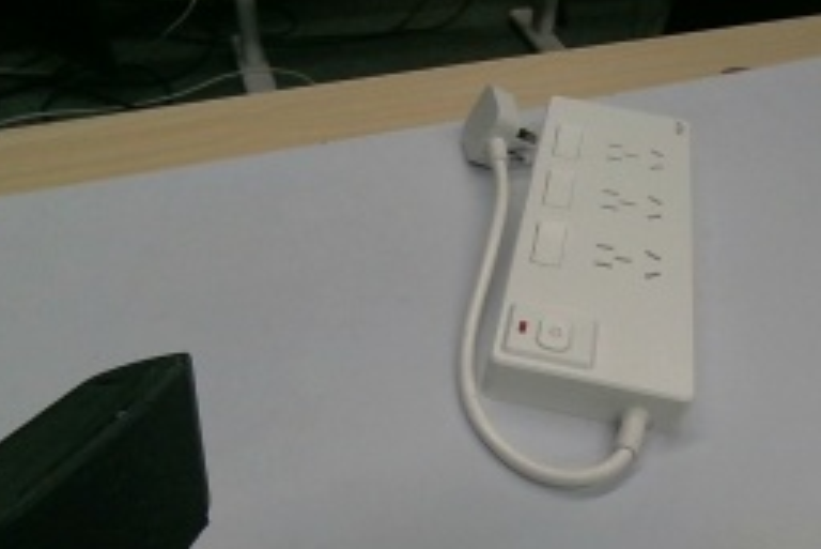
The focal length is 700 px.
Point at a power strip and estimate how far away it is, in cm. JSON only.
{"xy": [591, 345], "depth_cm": 29.3}
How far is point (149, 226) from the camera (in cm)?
34.7
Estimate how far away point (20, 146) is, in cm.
41.2
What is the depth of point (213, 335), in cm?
30.8
